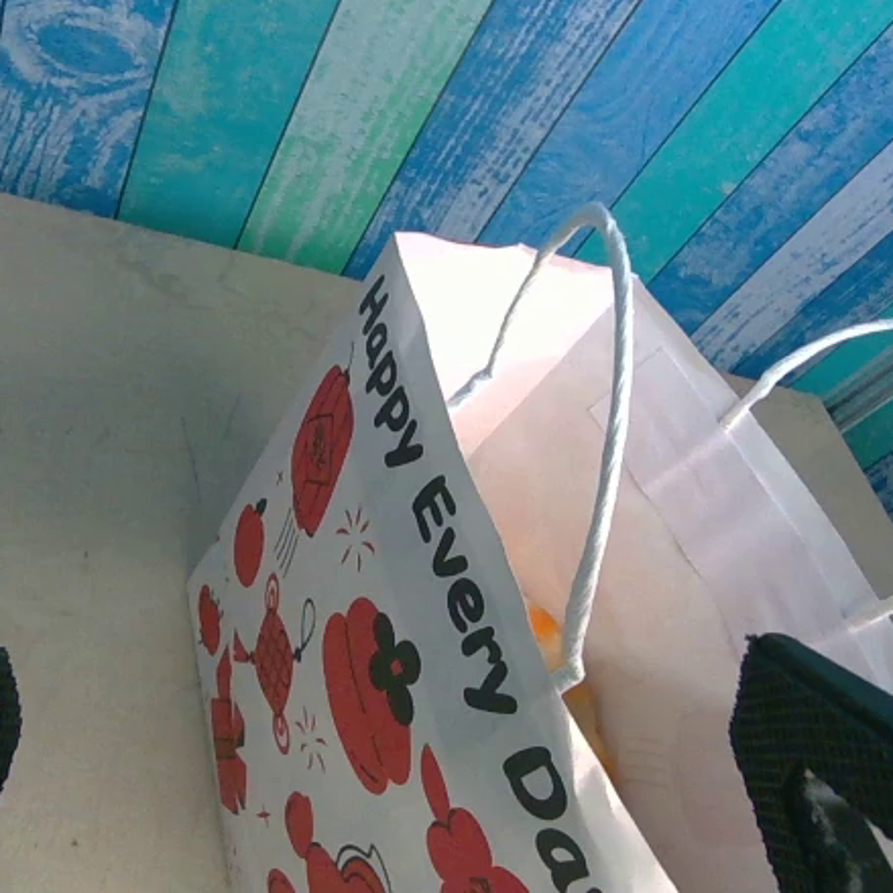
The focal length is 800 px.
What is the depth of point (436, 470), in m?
0.218
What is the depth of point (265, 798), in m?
0.315
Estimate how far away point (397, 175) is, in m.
0.615
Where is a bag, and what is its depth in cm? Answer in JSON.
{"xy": [399, 749], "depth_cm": 22.7}
